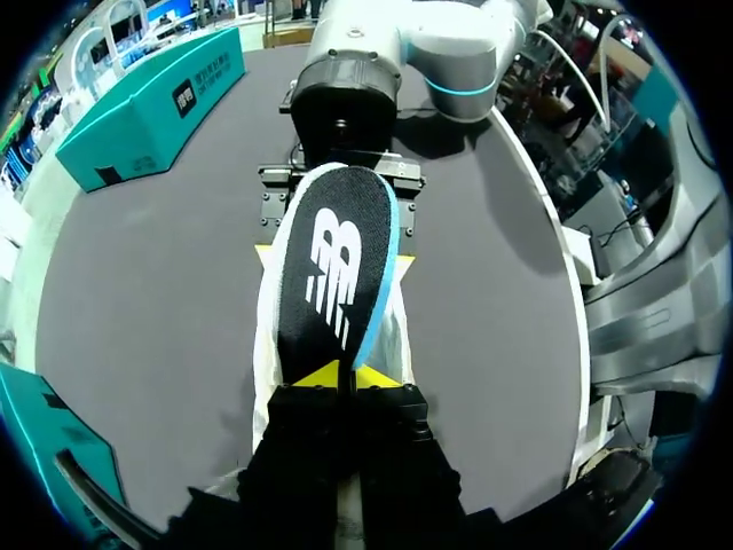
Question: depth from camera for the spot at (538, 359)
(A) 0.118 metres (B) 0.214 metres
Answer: (B)

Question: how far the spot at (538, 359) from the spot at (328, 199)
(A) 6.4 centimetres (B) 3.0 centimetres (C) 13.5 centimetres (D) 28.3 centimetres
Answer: (D)

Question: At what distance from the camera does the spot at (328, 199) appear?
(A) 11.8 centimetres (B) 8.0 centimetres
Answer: (A)

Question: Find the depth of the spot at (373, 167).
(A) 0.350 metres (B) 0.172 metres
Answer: (B)

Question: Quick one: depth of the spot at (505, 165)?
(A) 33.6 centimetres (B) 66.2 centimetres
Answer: (A)

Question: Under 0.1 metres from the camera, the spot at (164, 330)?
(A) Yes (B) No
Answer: (B)

